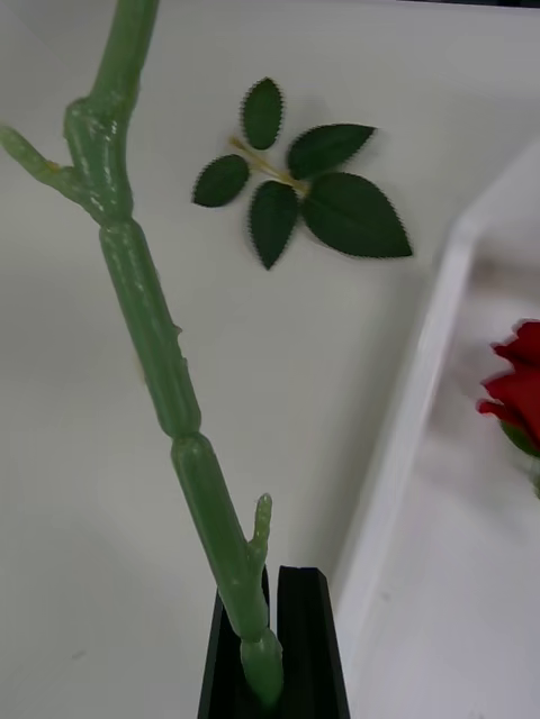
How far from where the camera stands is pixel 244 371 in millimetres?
267

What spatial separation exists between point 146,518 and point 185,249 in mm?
174

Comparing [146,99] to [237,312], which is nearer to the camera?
[237,312]

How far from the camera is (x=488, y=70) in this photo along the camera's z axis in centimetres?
28.4

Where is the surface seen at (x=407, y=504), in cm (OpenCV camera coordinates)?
(7.4, 7.4, 22.6)

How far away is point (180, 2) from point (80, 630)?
471 millimetres

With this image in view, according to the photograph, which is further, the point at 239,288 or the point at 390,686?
the point at 239,288

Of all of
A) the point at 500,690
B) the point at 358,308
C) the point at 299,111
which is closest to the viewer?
the point at 500,690

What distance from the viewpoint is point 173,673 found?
0.23 metres

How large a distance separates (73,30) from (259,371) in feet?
1.20

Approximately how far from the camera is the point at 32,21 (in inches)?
15.93

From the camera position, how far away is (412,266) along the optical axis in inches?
10.27

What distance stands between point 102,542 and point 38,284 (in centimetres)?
18.7

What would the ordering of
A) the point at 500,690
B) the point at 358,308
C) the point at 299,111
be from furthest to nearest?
the point at 299,111 > the point at 358,308 > the point at 500,690

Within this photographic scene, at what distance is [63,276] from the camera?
31.8cm

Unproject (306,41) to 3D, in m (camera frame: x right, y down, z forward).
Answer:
(0.031, -0.238, 0.325)

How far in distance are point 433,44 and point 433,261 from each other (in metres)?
0.16

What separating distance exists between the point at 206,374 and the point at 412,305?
12.9 centimetres

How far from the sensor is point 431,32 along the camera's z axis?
0.30 m

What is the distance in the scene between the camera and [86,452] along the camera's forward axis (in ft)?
0.91

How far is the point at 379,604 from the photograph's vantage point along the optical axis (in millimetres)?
217

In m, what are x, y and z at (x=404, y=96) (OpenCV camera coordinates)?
(0.094, -0.178, 0.293)
